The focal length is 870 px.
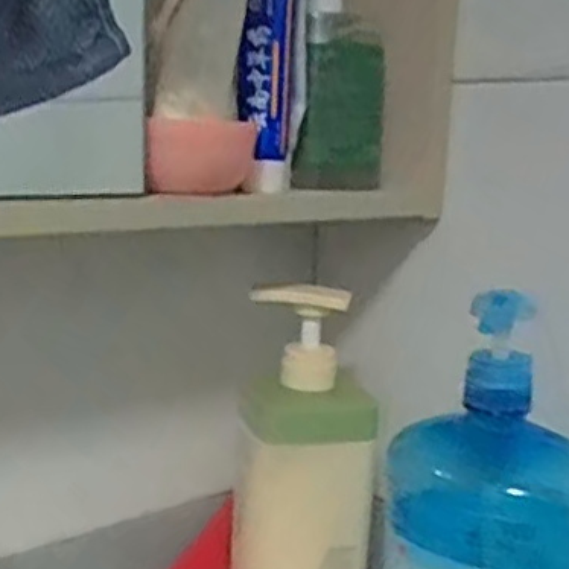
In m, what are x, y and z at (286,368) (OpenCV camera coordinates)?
(0.001, 0.054, 0.552)

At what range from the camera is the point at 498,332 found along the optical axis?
454 mm

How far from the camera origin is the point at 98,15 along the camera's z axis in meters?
0.387

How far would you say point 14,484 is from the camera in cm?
55.5

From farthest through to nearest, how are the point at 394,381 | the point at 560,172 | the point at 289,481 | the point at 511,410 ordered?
1. the point at 394,381
2. the point at 560,172
3. the point at 289,481
4. the point at 511,410

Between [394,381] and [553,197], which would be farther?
[394,381]

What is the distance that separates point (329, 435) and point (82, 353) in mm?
165

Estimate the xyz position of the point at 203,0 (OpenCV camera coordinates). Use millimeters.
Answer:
(-39, -136, 430)

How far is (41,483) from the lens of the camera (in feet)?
1.842

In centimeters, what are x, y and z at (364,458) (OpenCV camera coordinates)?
(4.9, 10.7, 53.3)

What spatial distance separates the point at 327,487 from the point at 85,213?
23.3cm

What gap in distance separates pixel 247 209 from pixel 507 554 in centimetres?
22.4

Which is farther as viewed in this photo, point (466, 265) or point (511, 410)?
point (466, 265)

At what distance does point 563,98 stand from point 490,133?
0.073m

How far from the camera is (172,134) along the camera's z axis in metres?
0.441

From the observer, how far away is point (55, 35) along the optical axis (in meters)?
0.376

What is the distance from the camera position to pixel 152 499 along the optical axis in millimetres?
581

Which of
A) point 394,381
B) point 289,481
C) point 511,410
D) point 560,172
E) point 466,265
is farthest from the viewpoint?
point 394,381

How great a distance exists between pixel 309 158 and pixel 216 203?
0.114 m

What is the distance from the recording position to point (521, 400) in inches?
17.62

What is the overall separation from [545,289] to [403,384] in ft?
0.548

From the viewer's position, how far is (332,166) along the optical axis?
1.816 feet

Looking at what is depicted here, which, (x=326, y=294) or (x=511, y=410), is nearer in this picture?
(x=511, y=410)
